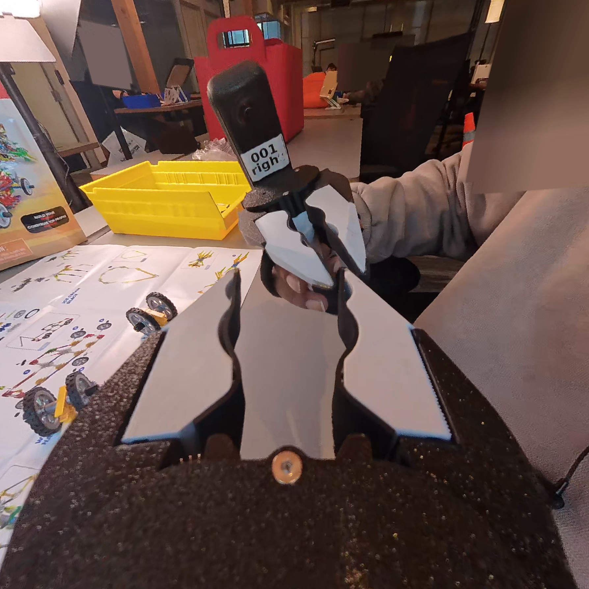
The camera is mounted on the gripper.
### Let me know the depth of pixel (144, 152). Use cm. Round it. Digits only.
319

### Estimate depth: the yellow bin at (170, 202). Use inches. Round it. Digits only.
20

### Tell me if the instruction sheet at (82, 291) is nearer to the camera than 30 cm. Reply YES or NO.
NO

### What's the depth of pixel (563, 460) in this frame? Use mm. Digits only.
143

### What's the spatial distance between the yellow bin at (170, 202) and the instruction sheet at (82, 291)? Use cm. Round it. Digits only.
21

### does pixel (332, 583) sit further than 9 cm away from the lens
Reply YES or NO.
NO

